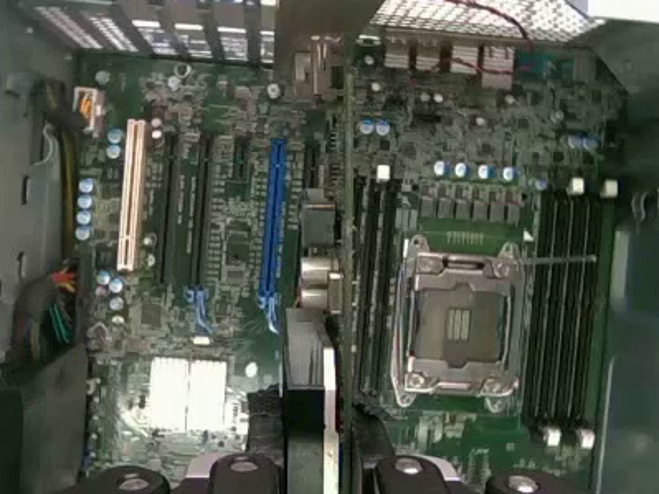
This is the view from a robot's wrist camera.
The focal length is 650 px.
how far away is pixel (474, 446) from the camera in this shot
15.9 in.

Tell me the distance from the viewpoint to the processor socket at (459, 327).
15.6 in.

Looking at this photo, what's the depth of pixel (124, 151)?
14.5 in.

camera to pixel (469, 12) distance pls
12.2 in.

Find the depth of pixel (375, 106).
15.1 in.

